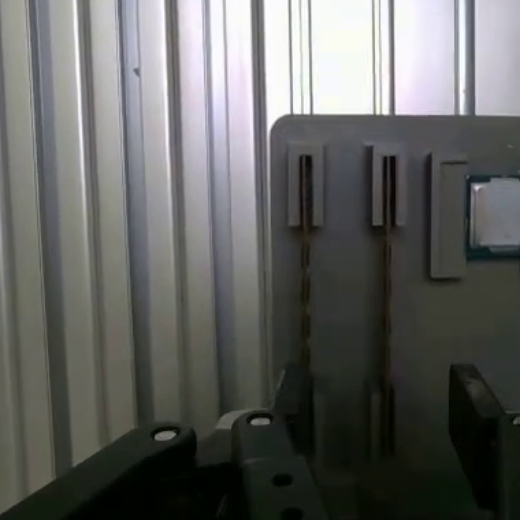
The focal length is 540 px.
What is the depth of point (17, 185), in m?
0.250
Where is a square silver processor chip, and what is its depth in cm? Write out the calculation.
Pixel: (507, 204)
Edges: (504, 178), (504, 252)
Size in the image = 252 - 178 = 74 px
True size ≈ 3.4 cm
Depth = focal length · true size / size in the image = 540 · 3.4 / 74 = 24.8 cm
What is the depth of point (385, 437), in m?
0.245
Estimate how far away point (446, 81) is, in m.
0.259
